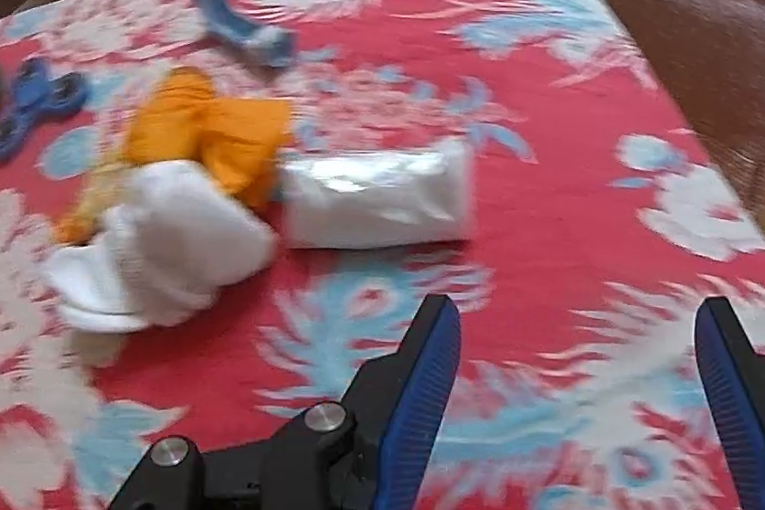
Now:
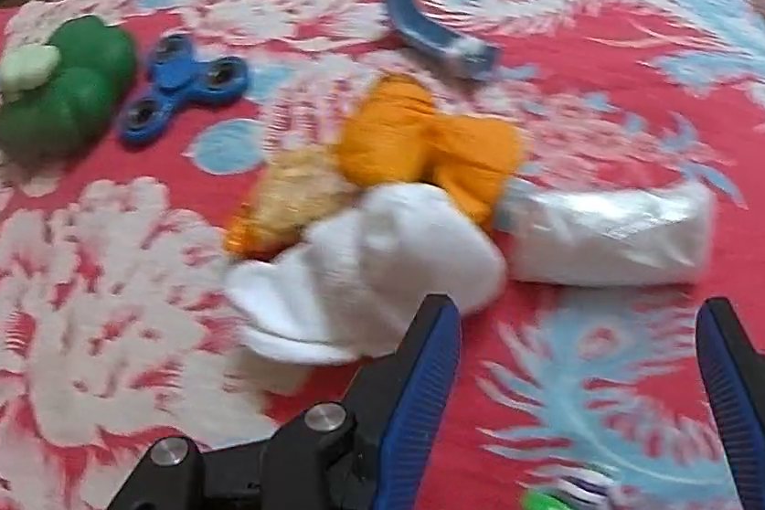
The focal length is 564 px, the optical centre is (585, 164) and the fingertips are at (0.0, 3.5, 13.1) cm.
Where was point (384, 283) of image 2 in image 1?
[150, 252]
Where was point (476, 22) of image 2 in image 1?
[286, 12]
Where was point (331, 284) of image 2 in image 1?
[117, 258]
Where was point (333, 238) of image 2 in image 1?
[116, 217]
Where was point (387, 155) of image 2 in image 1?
[157, 140]
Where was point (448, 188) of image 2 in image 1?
[211, 164]
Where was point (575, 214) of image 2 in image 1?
[325, 178]
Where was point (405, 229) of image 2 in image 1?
[154, 200]
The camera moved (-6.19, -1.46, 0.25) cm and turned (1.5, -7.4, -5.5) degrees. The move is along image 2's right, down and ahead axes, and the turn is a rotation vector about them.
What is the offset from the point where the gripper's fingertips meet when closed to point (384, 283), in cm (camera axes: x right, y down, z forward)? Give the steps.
In image 1: (150, 252)
Lens distortion: too large to triangulate
Estimated depth ~ 14.6 cm
Right of the camera ~ -5.6 cm
Down from the camera ~ 3.3 cm
Offset = (right, down, depth) - fingertips = (-5.6, 3.3, 14.6) - (0.0, 3.5, 13.1) = (-5.6, -0.2, 1.5) cm
Would closing now pinch that exact spot? no
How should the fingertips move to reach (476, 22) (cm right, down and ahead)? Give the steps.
In image 1: (286, 12)
Lens distortion: too large to triangulate
Estimated depth ~ 29.1 cm
Right of the camera ~ -5.8 cm
Down from the camera ~ -7.6 cm
Offset = (right, down, depth) - fingertips = (-5.8, -7.6, 29.1) - (0.0, 3.5, 13.1) = (-5.8, -11.1, 16.0) cm
Would closing now pinch that exact spot? no
